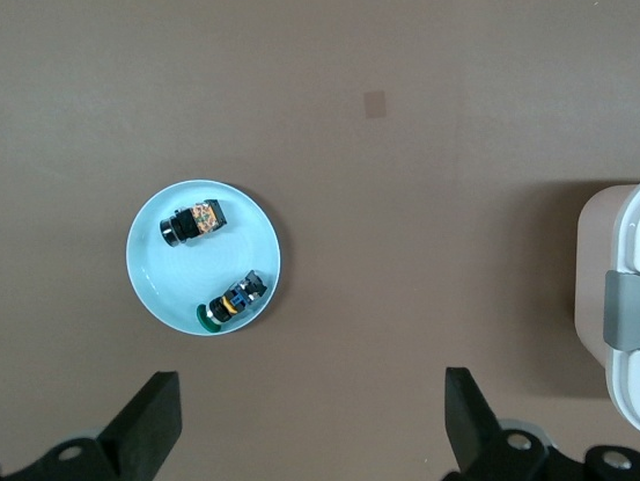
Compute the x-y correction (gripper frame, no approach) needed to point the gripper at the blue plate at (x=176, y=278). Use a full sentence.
Aligning the claw with the blue plate at (x=176, y=278) in the tool frame takes 0.194 m left and 0.057 m down.
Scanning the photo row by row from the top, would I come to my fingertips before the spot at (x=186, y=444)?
Yes.
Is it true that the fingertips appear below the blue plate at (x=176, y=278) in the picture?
Yes.
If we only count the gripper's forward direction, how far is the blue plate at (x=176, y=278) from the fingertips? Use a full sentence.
Ignoring sideways offset, the blue plate at (x=176, y=278) is ahead of the fingertips along the gripper's axis by 0.377 m.
